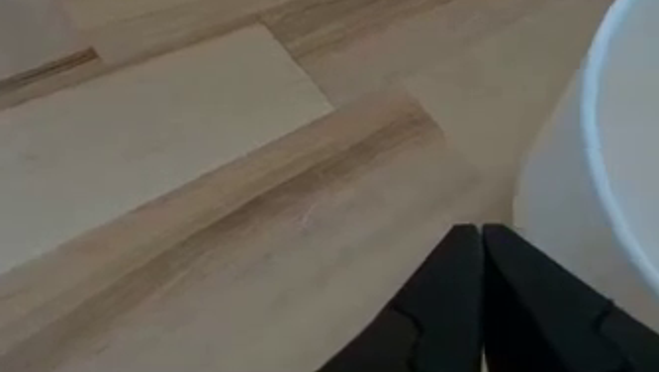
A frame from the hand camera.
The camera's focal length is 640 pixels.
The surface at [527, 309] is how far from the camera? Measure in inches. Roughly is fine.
approx. 3 inches
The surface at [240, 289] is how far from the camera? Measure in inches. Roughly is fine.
approx. 7 inches
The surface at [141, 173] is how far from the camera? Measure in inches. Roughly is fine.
approx. 7 inches
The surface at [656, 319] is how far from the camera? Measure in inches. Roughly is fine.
approx. 3 inches
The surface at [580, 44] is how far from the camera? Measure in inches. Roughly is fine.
approx. 10 inches
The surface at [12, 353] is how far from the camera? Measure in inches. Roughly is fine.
approx. 6 inches
